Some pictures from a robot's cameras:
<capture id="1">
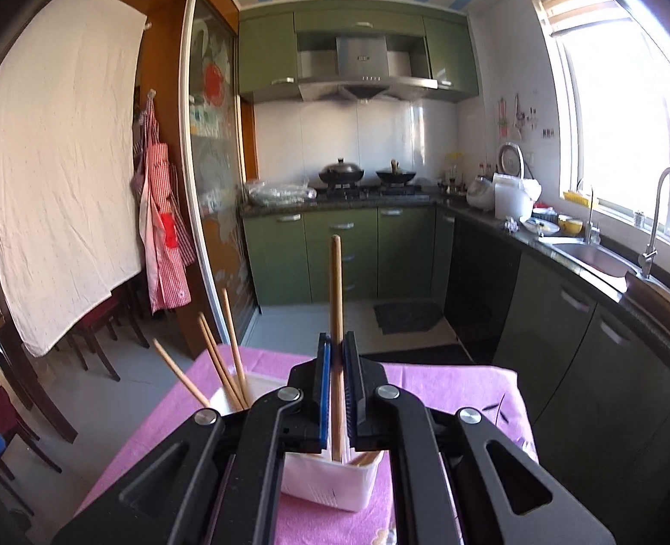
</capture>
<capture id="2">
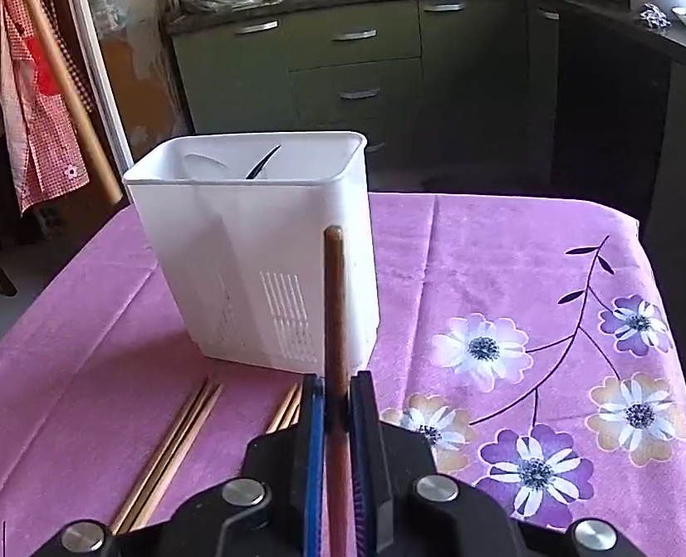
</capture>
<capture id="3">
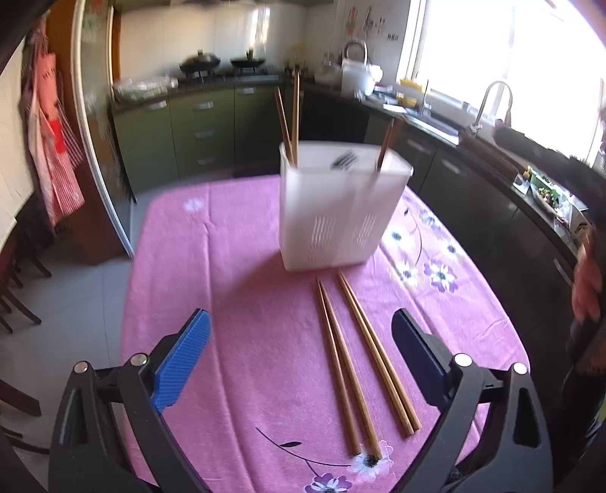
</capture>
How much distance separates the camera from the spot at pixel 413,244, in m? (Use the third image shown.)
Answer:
0.39 m
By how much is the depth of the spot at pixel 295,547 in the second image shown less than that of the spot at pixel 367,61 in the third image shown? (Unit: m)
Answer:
1.25 m
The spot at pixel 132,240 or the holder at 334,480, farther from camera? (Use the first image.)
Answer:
the spot at pixel 132,240
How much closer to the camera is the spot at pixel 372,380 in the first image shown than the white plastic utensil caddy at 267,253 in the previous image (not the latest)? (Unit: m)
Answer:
0.20 m
